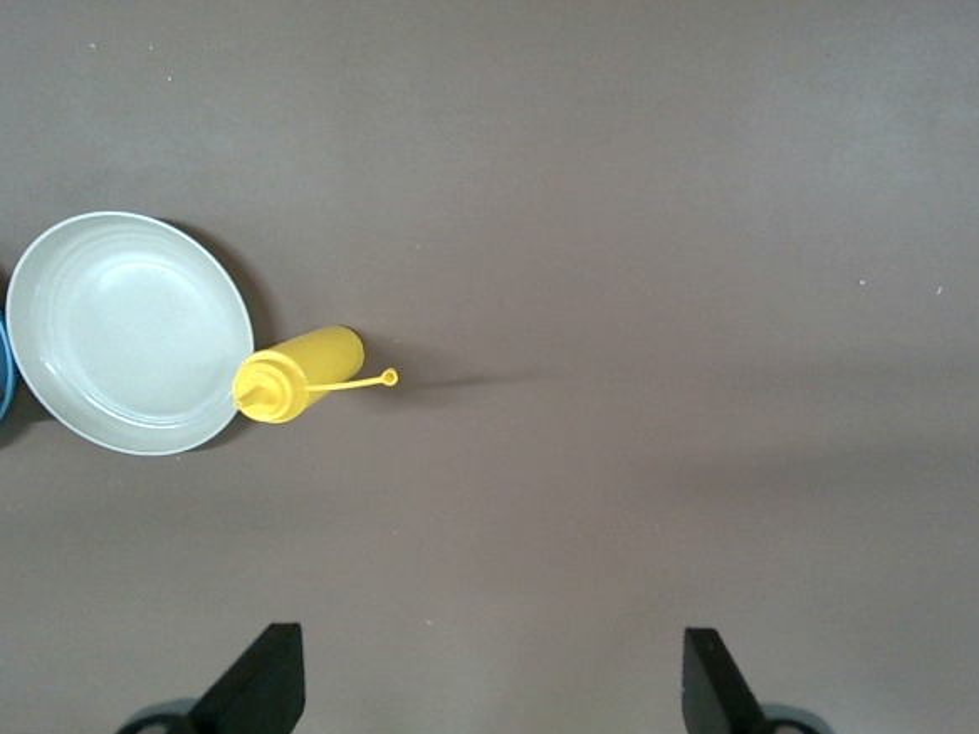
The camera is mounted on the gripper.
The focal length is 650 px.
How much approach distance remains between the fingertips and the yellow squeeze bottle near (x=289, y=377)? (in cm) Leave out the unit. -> 24.6
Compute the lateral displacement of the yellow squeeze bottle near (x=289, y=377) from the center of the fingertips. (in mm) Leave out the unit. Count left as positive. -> 143
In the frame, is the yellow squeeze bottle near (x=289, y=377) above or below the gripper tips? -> above
